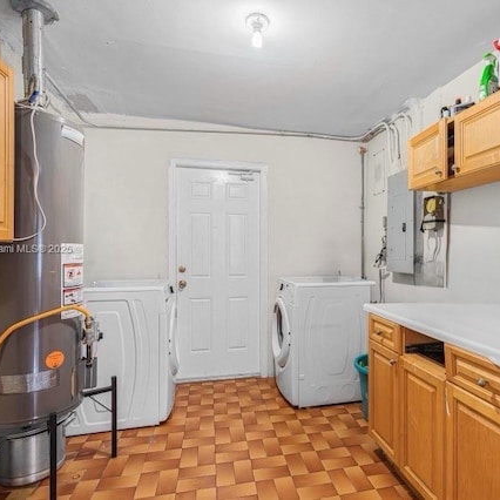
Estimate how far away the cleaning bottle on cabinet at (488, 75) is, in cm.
163.4
